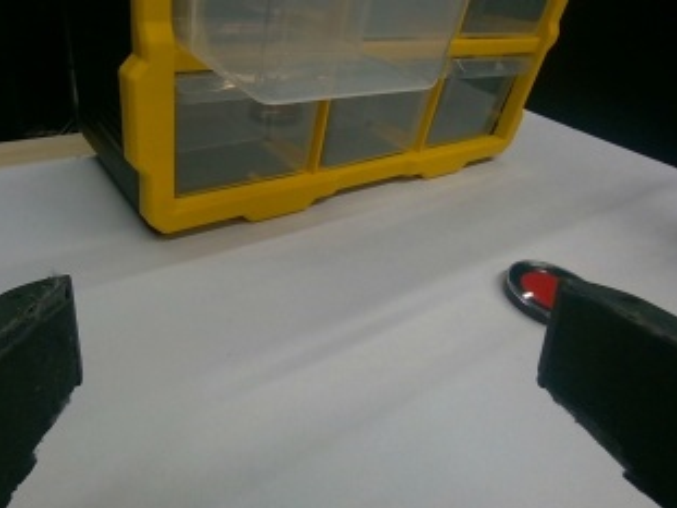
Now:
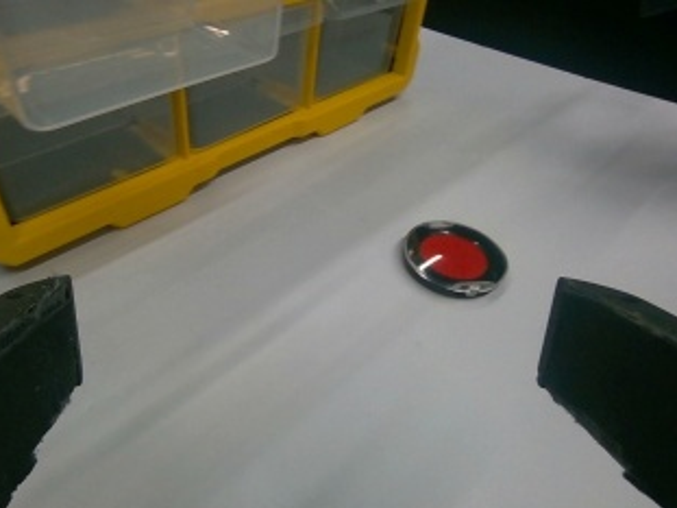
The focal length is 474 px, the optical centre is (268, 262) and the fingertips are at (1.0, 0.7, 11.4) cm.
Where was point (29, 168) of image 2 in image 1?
[197, 154]
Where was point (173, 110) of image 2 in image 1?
[313, 131]
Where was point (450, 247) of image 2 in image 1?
[547, 284]
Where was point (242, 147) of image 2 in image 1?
[360, 173]
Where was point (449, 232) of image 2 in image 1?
[546, 271]
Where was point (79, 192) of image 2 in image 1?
[225, 184]
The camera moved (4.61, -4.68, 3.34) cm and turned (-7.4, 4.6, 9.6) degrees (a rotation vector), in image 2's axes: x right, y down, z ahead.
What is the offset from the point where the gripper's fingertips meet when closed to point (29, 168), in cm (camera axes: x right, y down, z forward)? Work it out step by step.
Same point in image 1: (197, 154)
Lens distortion: small
Corrected for the turn = (197, 154) rotated by (7.4, -4.6, -9.6) degrees = (131, 103)
Shift in x = 131 - 29 = 102 px
Pixels from centre = 131 - 268 = -137 px
Depth = (focal length · move right - pixels from centre · move ahead) / shift = (474 · 4.61 - (-137) · 3.34) / 102 = (2185.14 - (-457.58)) / 102 = 2642.72 / 102 = 25.9 cm
Right of the camera = (x - centre x) · depth / focal length = (29 - 268) · 25.9 / 474 = -13.1 cm
Down from the camera = (y - centre y) · depth / focal length = (168 - 262) · 25.9 / 474 = -5.1 cm
From the fingertips = (right, down, depth) - fingertips = (-13.1, -5.1, 25.9) - (1.0, 0.7, 11.4) = (-14.1, -5.8, 14.5) cm
Is that point where the fingertips would close? no
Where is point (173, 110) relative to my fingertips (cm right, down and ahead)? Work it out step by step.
Same point in image 1: (313, 131)
Lens distortion: small
Corrected for the turn = (313, 131) rotated by (7.4, -4.6, -9.6) degrees = (247, 60)
Shift in x = 247 - 173 = 74 px
Pixels from centre = 247 - 268 = -21 px
Depth = (focal length · move right - pixels from centre · move ahead) / shift = (474 · 4.61 - (-21) · 3.34) / 74 = (2185.14 - (-70.14)) / 74 = 2255.28 / 74 = 30.5 cm
Right of the camera = (x - centre x) · depth / focal length = (173 - 268) · 30.5 / 474 = -6.1 cm
Down from the camera = (y - centre y) · depth / focal length = (110 - 262) · 30.5 / 474 = -9.8 cm
From the fingertips = (right, down, depth) - fingertips = (-6.1, -9.8, 30.5) - (1.0, 0.7, 11.4) = (-7.1, -10.5, 19.1) cm
Is that point where the fingertips would close? no
